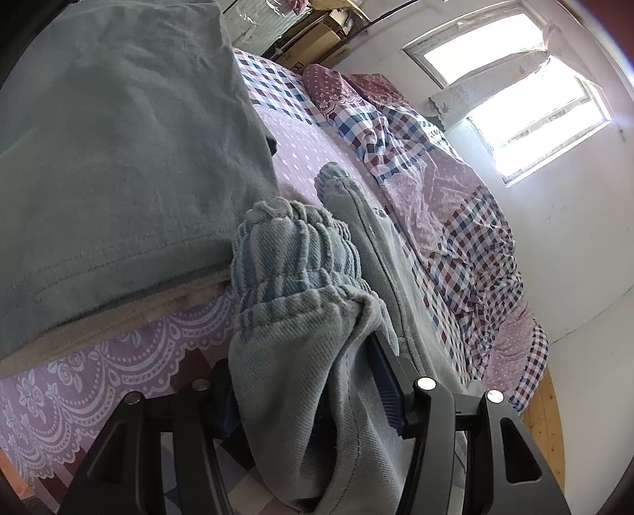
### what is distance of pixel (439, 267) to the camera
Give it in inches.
about 24.1 in

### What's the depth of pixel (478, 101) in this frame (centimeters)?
about 72.8 cm

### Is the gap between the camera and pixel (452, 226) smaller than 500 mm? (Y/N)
N

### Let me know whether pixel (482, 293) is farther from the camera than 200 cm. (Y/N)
N

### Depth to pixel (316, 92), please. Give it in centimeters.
about 53.0 cm

